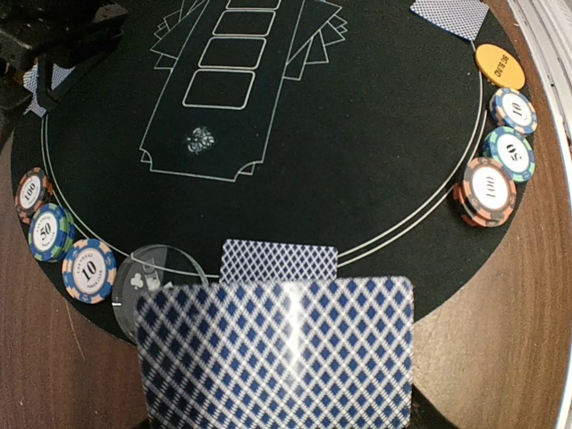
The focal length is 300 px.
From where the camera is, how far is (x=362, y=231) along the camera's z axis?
0.162m

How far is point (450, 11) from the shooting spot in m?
0.201

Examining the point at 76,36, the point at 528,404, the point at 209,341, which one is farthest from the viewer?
the point at 528,404

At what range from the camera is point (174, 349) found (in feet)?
0.177

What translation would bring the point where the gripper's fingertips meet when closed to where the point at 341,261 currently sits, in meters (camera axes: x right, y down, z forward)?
(0.025, -0.033, 0.065)

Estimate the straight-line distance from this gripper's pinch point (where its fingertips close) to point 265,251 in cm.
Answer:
7.9

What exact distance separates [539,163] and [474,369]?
15.5 centimetres

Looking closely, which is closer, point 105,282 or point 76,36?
point 76,36

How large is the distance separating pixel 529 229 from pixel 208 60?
25.7cm

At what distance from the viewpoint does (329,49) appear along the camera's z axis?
19.2cm

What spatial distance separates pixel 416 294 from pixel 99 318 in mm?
190

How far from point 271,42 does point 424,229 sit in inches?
6.65

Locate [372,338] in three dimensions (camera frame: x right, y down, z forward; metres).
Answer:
(0.017, 0.025, 0.061)

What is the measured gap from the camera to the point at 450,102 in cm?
17.9

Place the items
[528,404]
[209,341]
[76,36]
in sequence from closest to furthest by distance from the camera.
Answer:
[209,341]
[76,36]
[528,404]

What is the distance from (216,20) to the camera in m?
0.206

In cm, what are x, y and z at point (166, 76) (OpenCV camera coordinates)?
(-9.5, -11.0, 19.3)

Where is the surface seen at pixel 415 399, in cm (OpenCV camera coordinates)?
(3.2, 4.6, 6.6)

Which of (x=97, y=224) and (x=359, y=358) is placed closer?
(x=359, y=358)

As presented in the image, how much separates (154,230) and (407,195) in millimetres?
151

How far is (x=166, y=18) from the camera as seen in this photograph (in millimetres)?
211

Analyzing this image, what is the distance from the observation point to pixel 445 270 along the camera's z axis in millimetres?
155

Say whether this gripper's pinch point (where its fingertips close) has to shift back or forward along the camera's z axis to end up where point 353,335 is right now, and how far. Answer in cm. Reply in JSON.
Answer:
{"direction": "back", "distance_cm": 3.3}

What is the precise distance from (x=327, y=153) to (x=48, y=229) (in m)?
0.191

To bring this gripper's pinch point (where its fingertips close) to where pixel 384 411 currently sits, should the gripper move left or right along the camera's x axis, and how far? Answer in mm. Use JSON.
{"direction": "right", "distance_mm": 20}

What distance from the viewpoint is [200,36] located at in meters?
0.202

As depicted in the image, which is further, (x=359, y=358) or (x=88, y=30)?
(x=88, y=30)
